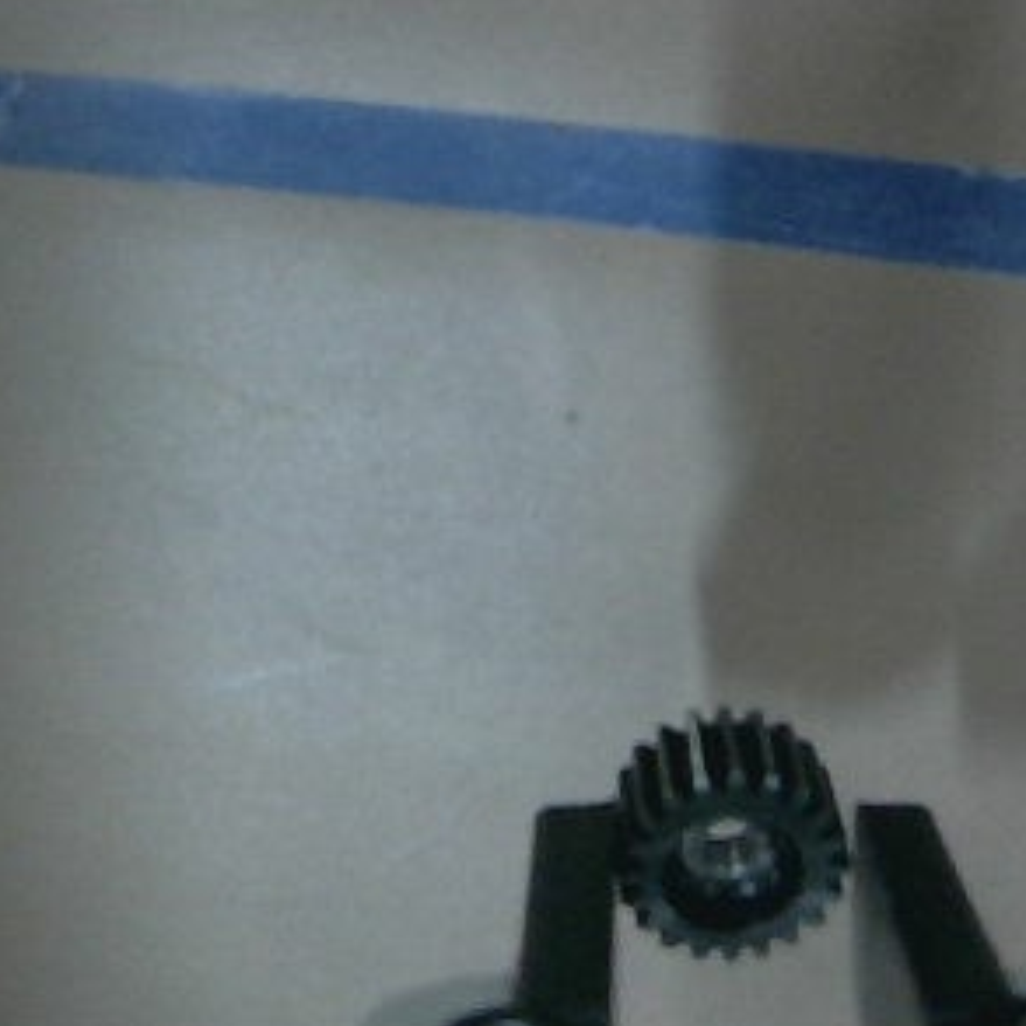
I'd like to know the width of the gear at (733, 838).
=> 2.1 cm.
